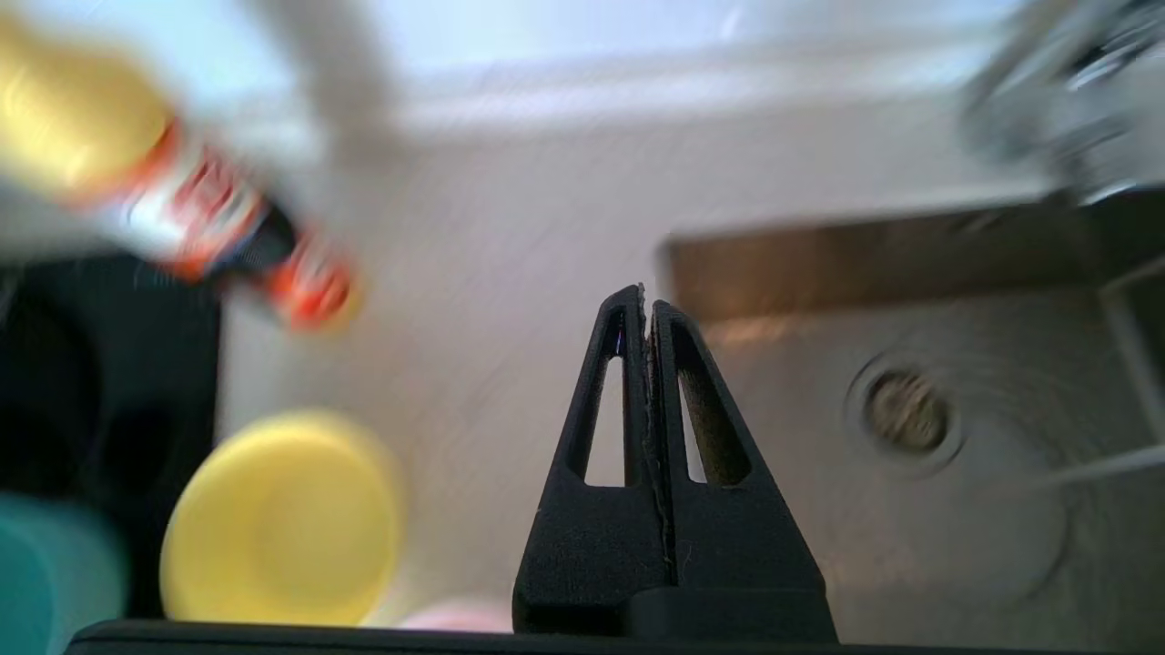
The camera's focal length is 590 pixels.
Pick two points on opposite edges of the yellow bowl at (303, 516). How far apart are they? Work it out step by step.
Real span ≈ 12.1 cm
Edges: (173, 513), (403, 520)
Span in pixels = √((403 − 173)² + (520 − 513)²) = 230 px
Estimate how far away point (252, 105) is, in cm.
39.7
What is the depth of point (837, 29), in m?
0.40
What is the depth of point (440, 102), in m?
0.41
